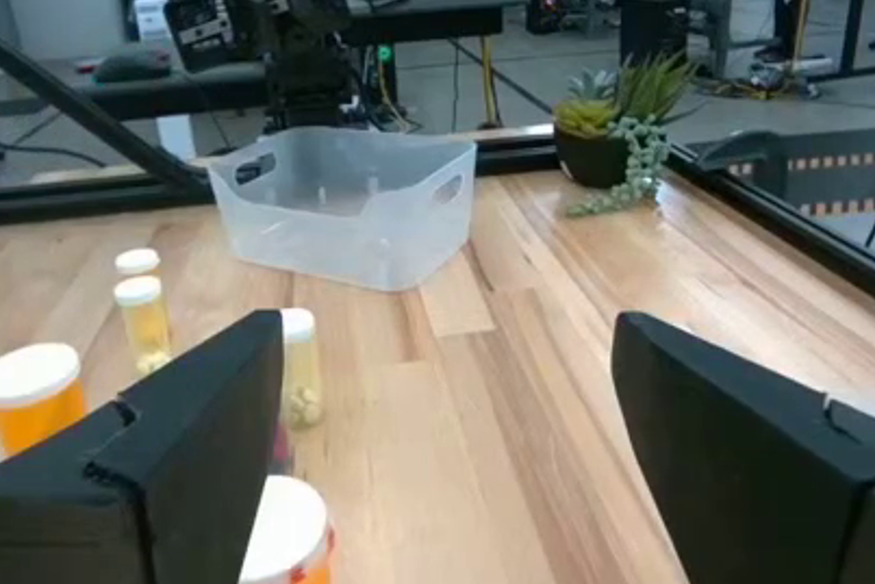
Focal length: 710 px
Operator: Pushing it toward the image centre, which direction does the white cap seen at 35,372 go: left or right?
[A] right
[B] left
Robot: A
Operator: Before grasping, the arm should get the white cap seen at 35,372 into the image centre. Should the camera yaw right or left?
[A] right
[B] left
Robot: B
